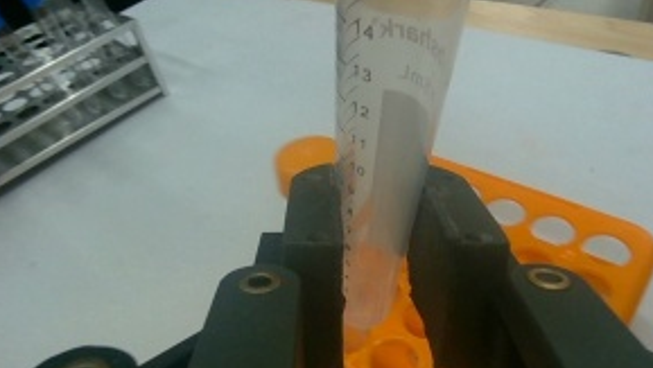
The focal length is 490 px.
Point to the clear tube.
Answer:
[392,154]

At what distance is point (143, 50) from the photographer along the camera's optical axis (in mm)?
430

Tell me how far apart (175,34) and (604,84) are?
43.6 centimetres

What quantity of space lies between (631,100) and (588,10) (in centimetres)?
179.9

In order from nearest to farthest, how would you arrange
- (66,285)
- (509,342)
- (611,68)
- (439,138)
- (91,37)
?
(509,342)
(66,285)
(439,138)
(611,68)
(91,37)

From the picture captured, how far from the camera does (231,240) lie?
0.309 m

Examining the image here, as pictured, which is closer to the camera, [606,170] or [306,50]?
[606,170]

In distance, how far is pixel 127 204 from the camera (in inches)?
13.93

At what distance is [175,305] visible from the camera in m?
0.278

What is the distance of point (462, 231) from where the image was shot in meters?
0.077

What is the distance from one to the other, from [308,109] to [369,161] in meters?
0.330

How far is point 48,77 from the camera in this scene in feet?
1.306

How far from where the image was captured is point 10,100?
373 mm

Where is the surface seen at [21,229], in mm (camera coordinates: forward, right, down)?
(353, -218, 33)

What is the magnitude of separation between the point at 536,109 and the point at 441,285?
31.1cm

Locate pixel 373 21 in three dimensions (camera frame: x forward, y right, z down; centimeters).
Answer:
(6.3, 0.6, -2.1)

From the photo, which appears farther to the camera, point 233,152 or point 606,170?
point 233,152

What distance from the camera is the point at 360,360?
180 mm
